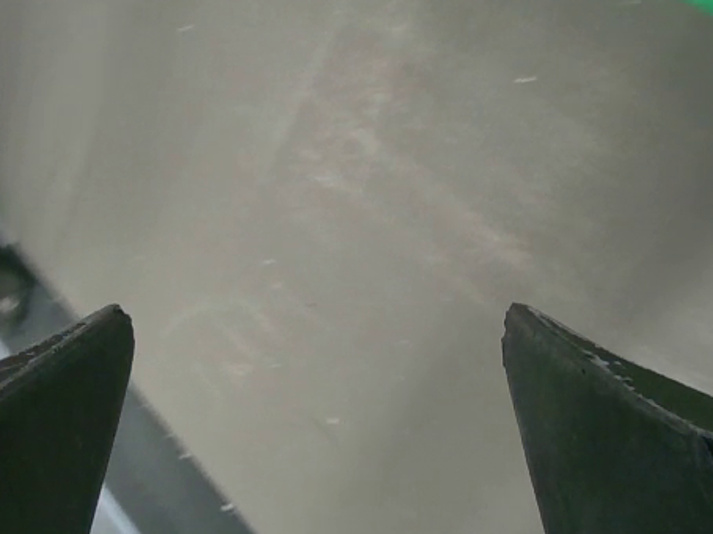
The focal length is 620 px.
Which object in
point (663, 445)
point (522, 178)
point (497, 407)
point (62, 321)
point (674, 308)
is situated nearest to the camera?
point (663, 445)

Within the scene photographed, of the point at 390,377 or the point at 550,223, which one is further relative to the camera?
the point at 390,377

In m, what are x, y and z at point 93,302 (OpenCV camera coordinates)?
(-0.226, 0.030, 0.521)

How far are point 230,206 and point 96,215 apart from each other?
151mm

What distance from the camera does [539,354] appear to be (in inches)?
5.02

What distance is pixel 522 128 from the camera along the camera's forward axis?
0.301 m

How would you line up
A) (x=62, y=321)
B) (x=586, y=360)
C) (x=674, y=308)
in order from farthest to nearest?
1. (x=62, y=321)
2. (x=674, y=308)
3. (x=586, y=360)

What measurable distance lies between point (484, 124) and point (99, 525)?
0.510 m

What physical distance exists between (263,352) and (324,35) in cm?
21.2

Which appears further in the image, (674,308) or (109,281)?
(109,281)

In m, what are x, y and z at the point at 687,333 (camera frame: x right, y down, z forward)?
(0.149, 0.030, 0.283)

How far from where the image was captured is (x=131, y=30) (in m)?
0.432

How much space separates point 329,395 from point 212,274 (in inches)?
4.70

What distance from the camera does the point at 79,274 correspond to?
1.723ft

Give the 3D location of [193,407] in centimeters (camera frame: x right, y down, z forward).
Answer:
(-12.6, 10.8, 47.6)

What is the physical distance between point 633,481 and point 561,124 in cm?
23.1

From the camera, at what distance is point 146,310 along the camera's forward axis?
484 millimetres

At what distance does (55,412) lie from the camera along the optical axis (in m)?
0.105

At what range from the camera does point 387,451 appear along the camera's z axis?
0.384 m

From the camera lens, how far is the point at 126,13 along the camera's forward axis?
16.99 inches

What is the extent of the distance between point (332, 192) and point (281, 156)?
0.141 feet

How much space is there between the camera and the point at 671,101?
0.266 meters

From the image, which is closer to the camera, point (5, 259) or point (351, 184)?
point (351, 184)
